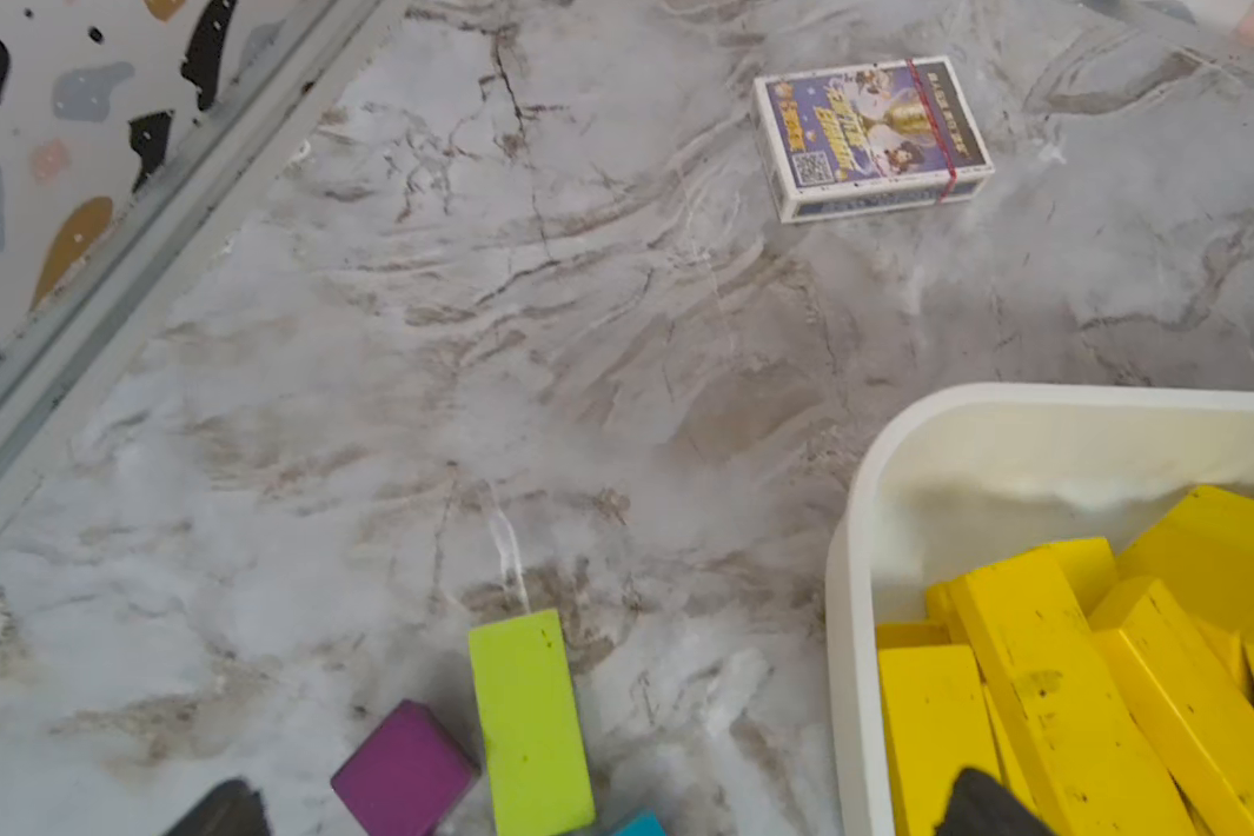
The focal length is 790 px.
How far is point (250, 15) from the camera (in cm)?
38.7
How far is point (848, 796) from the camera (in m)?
0.226
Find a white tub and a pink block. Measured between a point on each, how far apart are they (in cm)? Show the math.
White tub: pixel (990, 471), depth ~ 27.0 cm
Pink block: pixel (410, 770), depth ~ 22.0 cm
Gap across the image ~ 19.8 cm
Depth gap = 27.0 - 22.0 = 5.0 cm
Straight-line distance = sqrt(gap across the image**2 + depth gap**2) = sqrt(19.8**2 + 5.0**2) = 20.4 cm
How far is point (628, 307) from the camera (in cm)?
30.7
